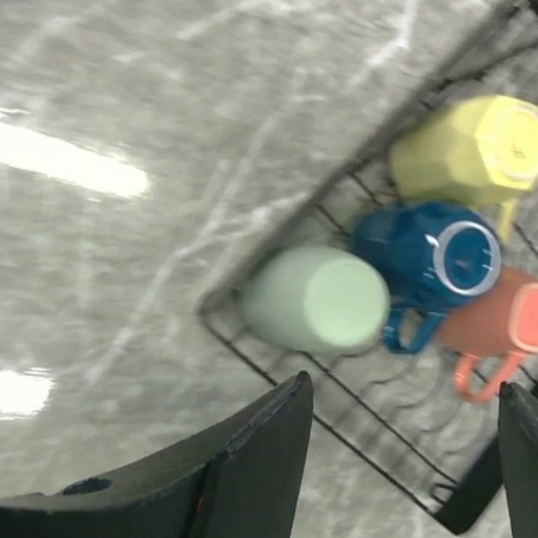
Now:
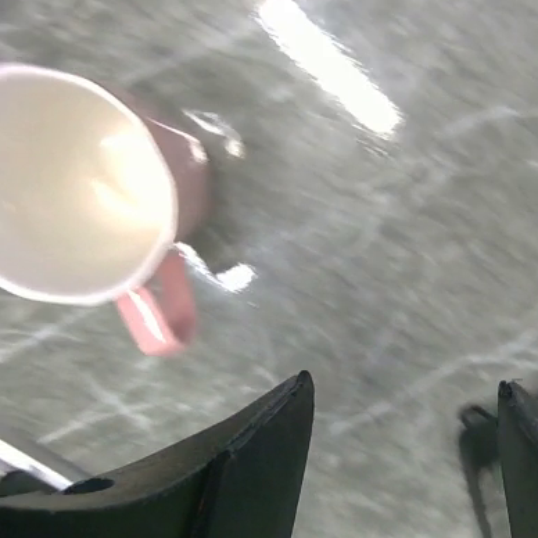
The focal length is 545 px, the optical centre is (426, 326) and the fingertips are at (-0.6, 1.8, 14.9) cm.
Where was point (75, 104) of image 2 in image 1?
out of view
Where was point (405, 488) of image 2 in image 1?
[197, 397]
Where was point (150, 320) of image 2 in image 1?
out of view
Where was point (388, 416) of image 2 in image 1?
[137, 340]
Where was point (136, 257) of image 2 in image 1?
out of view
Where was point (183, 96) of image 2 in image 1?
out of view
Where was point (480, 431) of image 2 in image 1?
[222, 312]
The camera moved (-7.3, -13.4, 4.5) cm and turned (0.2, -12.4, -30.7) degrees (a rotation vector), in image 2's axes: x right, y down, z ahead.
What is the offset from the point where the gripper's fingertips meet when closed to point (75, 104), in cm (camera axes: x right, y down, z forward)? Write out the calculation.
In image 1: out of view, so can't triangulate
Estimated depth ~ 19.8 cm
Right of the camera ~ -12.9 cm
Down from the camera ~ -8.2 cm
Offset = (right, down, depth) - fingertips = (-12.9, -8.2, 19.8) - (-0.6, 1.8, 14.9) = (-12.3, -10.0, 4.9) cm
Between the fingers? no
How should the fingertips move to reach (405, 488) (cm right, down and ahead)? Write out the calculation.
In image 1: (197, 397)
Lens distortion: small
Without the rotation = (197, 397) rotated by (-0.2, 12.4, 30.7) degrees = (317, 305)
Disparity in y = 305 - 488 = -183 px
Pixels from centre = 305 - 326 = -21 px
Depth = (focal length * move down - pixels from centre * move ahead) / disparity = (545 * (-13.4) - (-21) * 4.5) / (-183) = (-7303 - (-94.5)) / (-183) = -7208.5 / (-183) = 39.4 cm
Right of the camera = (x - centre x) * depth / focal length = (405 - 426) * 39.4 / 545 = -1.5 cm
Down from the camera = (y - centre y) * depth / focal length = (488 - 326) * 39.4 / 545 = 11.7 cm
Offset = (right, down, depth) - fingertips = (-1.5, 11.7, 39.4) - (-0.6, 1.8, 14.9) = (-0.9, 9.9, 24.5) cm
Between the fingers? no
